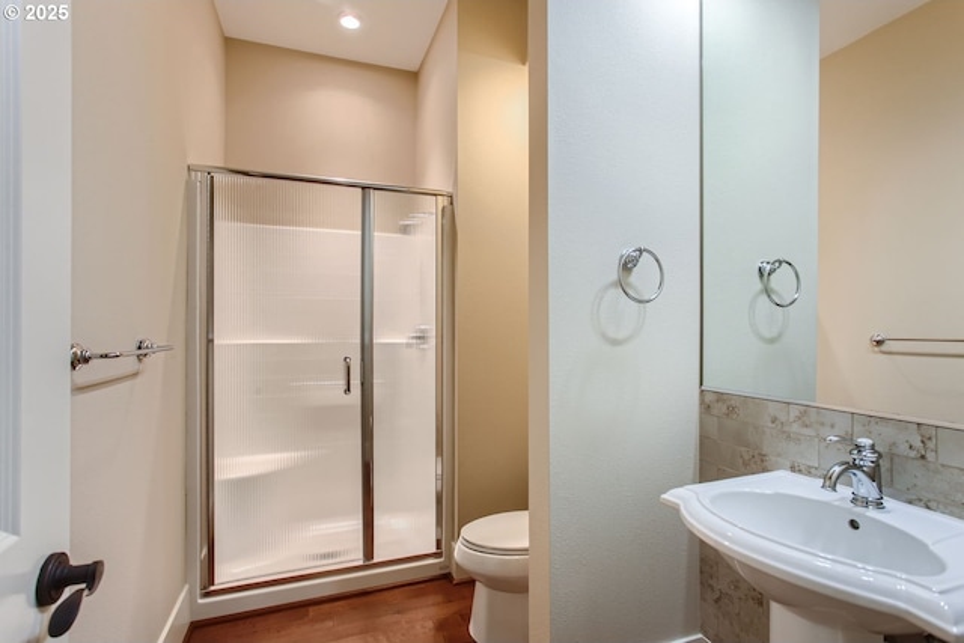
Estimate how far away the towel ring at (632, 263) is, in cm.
139.5
